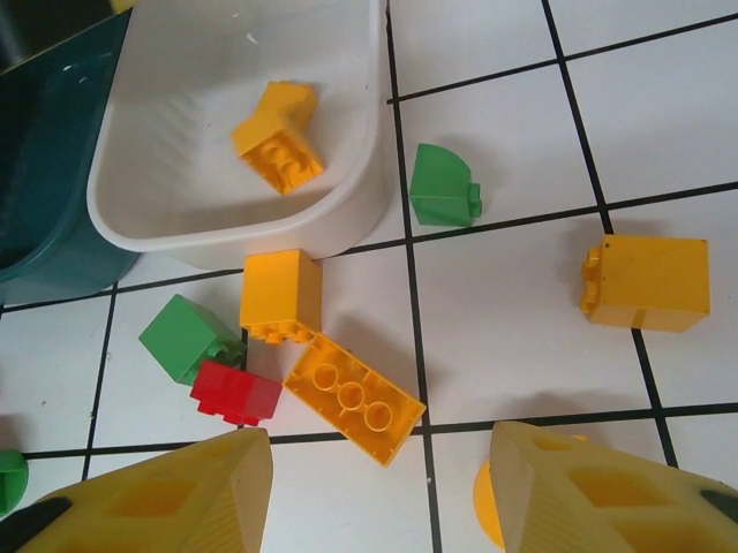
distance camera point (112,288)
I need it in inches. Format: JSON Answer: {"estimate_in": 11.9}
Estimate the camera's range to point (477,271). I need it in inches. Format: JSON Answer: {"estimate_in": 9.3}
Estimate the camera's range to the long yellow brick @ (355,396). I need it in inches. Format: JSON Answer: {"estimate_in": 8.4}
